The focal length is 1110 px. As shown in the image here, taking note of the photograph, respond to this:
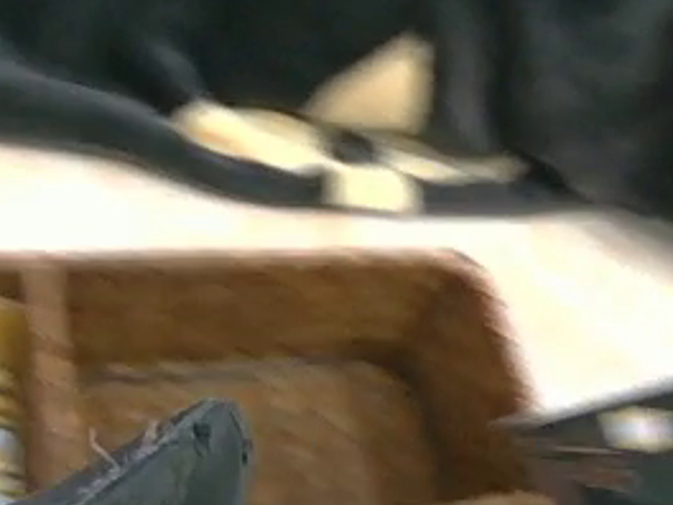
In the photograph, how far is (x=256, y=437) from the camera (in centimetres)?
41.4

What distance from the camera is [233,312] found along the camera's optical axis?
391 millimetres

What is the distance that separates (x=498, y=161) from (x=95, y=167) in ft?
0.576

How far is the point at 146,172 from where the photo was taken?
463 millimetres

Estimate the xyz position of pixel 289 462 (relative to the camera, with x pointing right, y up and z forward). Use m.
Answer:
(-0.015, -0.077, 0.414)

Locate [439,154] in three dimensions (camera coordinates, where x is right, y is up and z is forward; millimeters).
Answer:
(48, 44, 502)

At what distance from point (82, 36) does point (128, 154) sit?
0.165 feet

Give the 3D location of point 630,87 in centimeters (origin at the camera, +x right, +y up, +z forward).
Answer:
(12.6, 7.1, 46.0)

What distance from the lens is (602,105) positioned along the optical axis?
18.37 inches

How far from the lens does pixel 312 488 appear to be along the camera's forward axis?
16.14 inches

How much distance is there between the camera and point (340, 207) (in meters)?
0.483

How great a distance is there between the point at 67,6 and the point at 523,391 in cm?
23.6

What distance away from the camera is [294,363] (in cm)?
43.6

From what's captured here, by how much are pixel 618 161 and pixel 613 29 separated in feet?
0.241

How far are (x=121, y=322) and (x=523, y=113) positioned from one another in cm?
19.4

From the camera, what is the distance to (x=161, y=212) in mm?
456

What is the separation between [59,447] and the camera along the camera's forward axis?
0.316m

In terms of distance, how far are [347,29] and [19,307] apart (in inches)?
6.86
